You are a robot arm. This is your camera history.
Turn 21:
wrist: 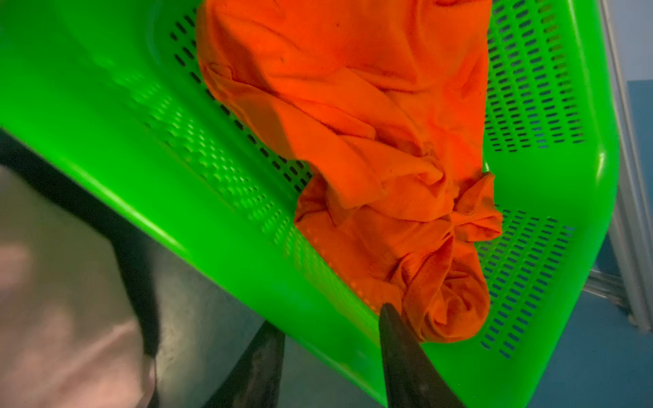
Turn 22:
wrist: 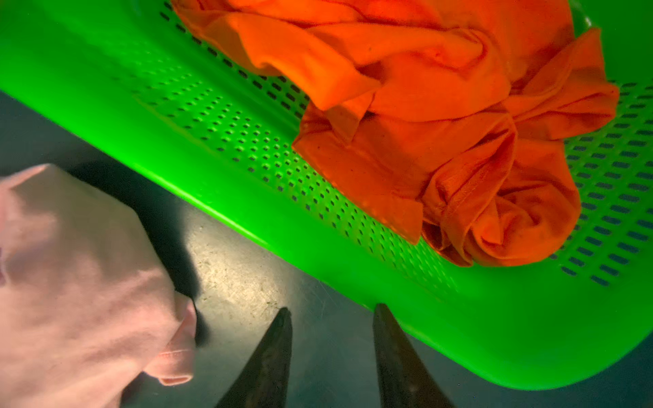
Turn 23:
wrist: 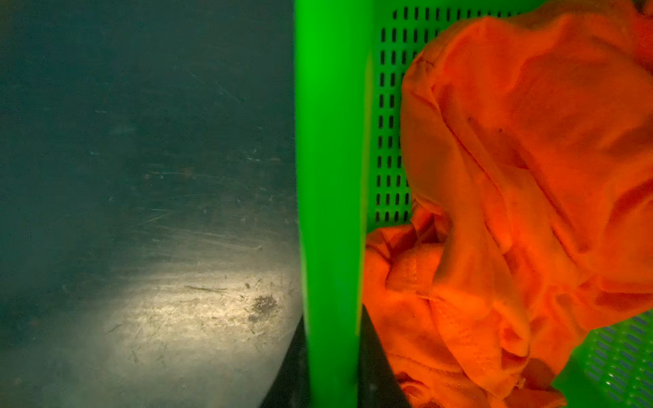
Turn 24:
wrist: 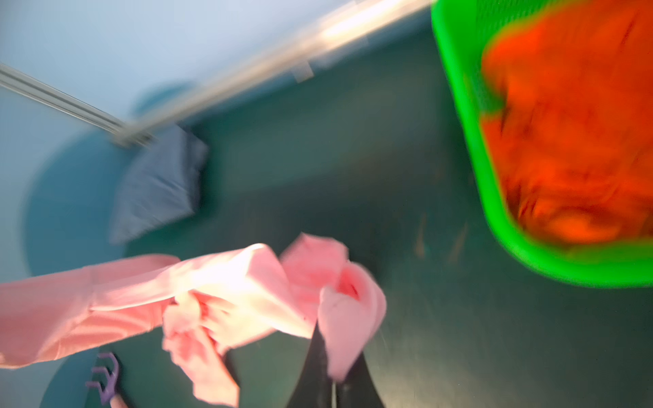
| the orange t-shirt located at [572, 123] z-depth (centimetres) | 25.9 |
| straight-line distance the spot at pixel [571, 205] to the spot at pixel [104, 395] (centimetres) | 88.9 |
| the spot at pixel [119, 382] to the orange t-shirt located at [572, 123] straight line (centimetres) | 90.8 |
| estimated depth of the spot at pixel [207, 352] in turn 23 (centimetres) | 17.0 |
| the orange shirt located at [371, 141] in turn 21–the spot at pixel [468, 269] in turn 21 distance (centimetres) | 12.9 |
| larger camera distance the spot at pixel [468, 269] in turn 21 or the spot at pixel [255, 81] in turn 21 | spot at pixel [468, 269] in turn 21 |
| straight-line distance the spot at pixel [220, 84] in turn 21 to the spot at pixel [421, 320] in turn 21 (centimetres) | 18.0 |
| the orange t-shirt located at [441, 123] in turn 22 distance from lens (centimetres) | 13.5 |
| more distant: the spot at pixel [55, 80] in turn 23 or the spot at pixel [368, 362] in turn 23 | spot at pixel [55, 80] in turn 23 |
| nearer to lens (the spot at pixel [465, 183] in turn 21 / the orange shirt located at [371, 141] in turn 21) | orange shirt located at [371, 141] in turn 21 |
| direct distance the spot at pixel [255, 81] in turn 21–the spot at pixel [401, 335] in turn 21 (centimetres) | 11.7 |
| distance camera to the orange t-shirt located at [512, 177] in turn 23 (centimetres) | 12.0 |
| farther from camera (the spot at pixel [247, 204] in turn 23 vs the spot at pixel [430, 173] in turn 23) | spot at pixel [247, 204] in turn 23 |
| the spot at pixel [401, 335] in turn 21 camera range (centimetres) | 7.6 |
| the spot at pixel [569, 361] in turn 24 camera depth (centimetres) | 23.2 |
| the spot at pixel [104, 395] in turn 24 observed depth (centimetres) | 50.3 |
